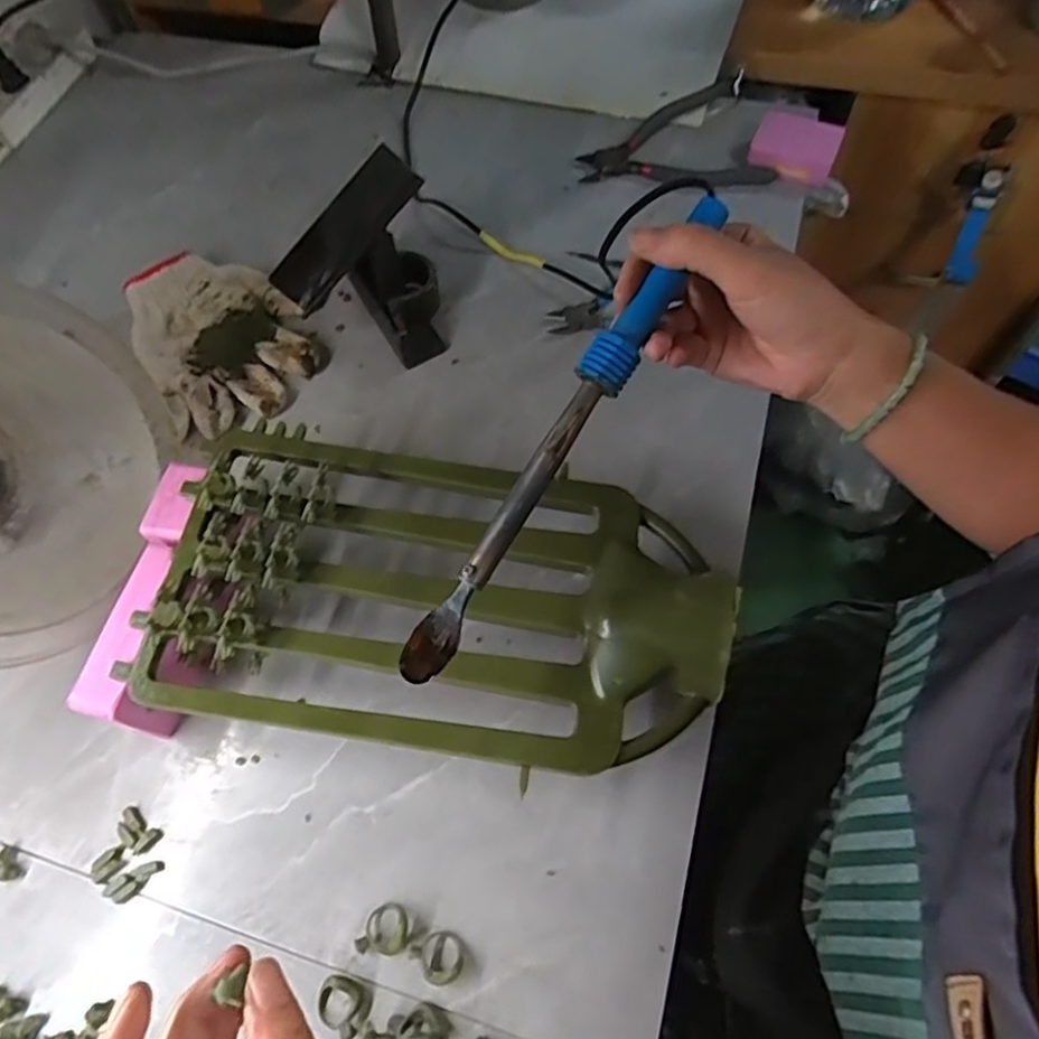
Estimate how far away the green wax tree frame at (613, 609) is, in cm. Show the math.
Edges: (171, 557), (732, 650)
True size across the view ≈ 33.8 cm
Size in pixels = sqrt((732 - 171)^2 + (650 - 557)^2) = 569 px
Focal length ≈ 710 px
Depth = focal length * true size / size in pixels = 710 * 33.8 / 569 = 42.2 cm
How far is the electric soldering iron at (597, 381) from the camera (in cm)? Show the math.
Edges: (714, 197), (407, 682)
True size across the view ≈ 29.4 cm
Size in pixels = sqrt((714 - 407)^2 + (682 - 197)^2) = 574 px
Depth = focal length * true size / size in pixels = 710 * 29.4 / 574 = 36.4 cm
